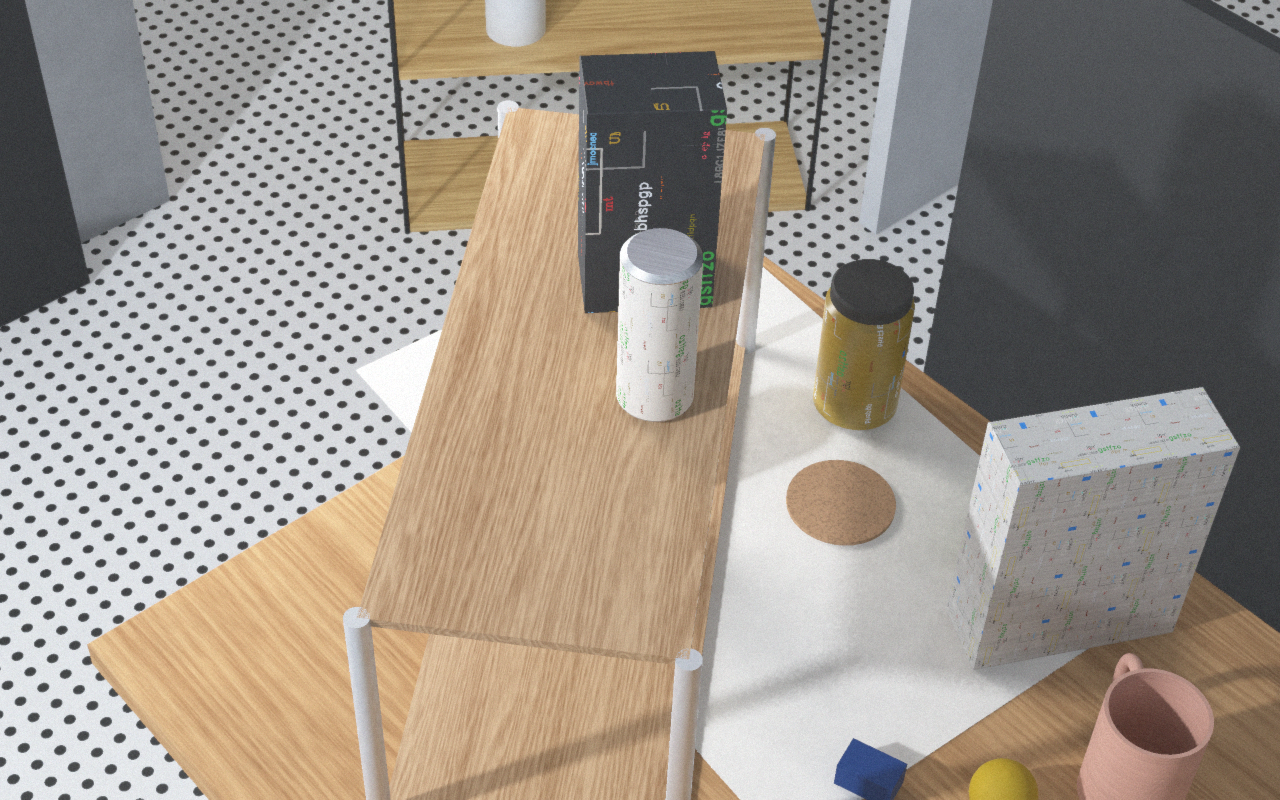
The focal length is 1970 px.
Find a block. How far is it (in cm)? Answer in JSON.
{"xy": [869, 772], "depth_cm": 139.5}
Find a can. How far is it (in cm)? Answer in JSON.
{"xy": [658, 324], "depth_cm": 126.5}
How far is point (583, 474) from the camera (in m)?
1.301
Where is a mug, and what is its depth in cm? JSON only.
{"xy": [1152, 726], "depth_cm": 141.3}
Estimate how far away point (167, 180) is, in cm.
326.3
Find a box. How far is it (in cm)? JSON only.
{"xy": [647, 161], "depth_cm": 131.3}
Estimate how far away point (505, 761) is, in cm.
141.3
